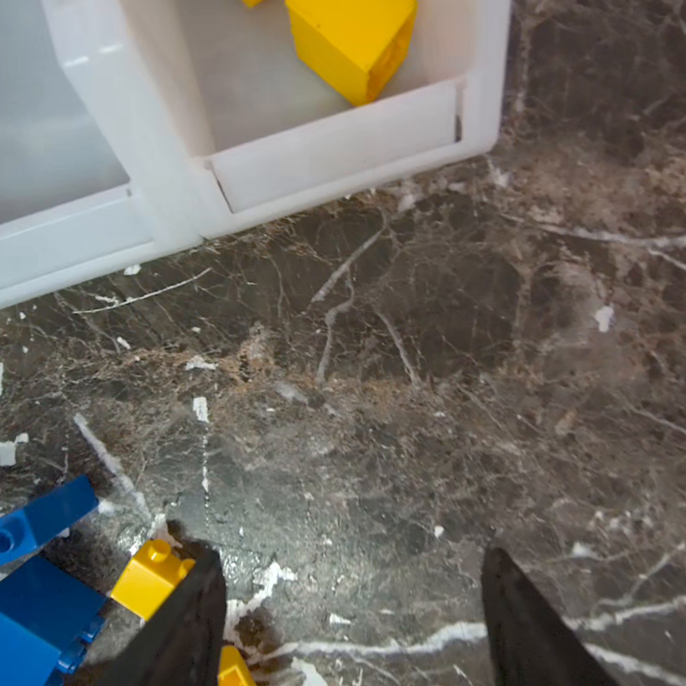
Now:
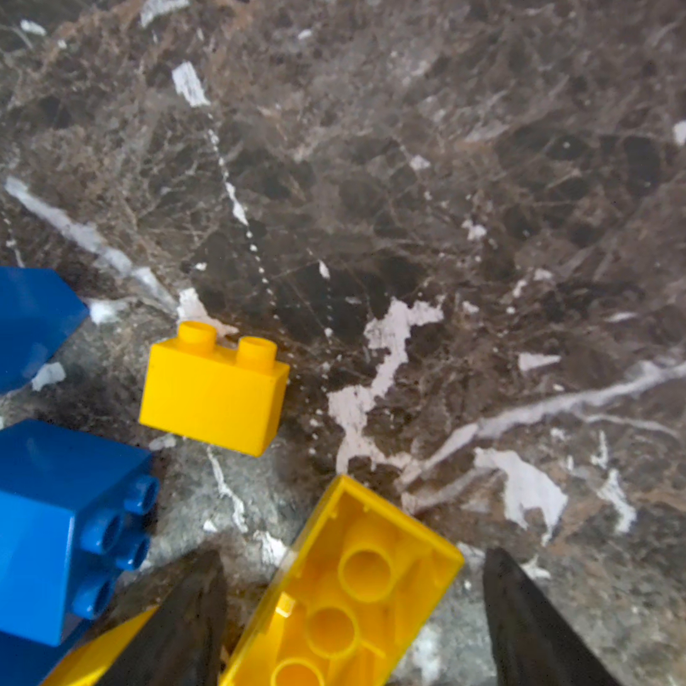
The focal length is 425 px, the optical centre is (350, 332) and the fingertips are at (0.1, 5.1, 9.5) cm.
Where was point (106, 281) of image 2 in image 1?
[115, 491]
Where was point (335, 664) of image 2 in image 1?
out of view
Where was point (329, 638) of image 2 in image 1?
out of view
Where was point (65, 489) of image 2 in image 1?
[55, 627]
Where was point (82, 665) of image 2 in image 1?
out of view
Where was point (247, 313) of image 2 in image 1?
[191, 538]
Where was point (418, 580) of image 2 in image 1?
out of view
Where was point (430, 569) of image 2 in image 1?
out of view
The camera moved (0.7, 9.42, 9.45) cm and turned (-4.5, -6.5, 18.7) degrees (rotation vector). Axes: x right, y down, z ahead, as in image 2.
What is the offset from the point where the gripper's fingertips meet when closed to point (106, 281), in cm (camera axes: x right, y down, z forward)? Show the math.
In image 1: (115, 491)
Lens distortion: small, but non-square pixels can throw off triangulation
Depth by eye ~ 11.8 cm
Right of the camera = (x - centre x) * depth / focal length = (106 - 350) * 11.8 / 425 = -6.8 cm
Down from the camera = (y - centre y) * depth / focal length = (281 - 332) * 11.8 / 425 = -1.4 cm
From the fingertips = (right, down, depth) - fingertips = (-6.8, -1.4, 11.8) - (0.1, 5.1, 9.5) = (-6.9, -6.5, 2.3) cm
Would closing now pinch that exact spot? no
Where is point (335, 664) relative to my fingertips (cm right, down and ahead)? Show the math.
In image 1: out of view, so can't triangulate
Depth by eye ~ 9.5 cm
Right of the camera ~ -0.3 cm
Down from the camera ~ 6.9 cm
From the fingertips = (right, down, depth) - fingertips = (-0.3, 6.9, 9.5) - (0.1, 5.1, 9.5) = (-0.4, 1.8, 0.0) cm
Would closing now pinch that exact spot? maybe
